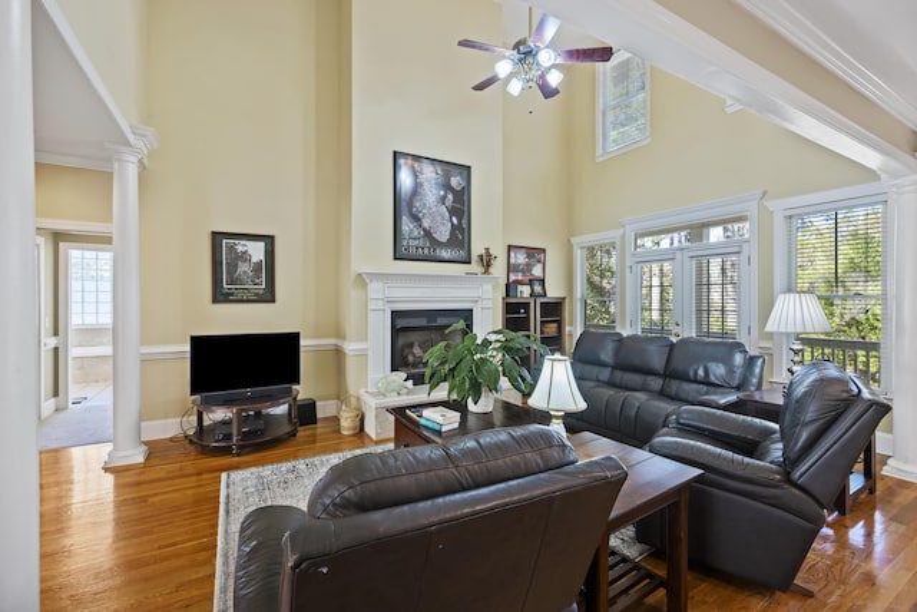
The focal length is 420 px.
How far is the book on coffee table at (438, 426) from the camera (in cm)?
271.8
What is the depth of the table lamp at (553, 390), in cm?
196.3
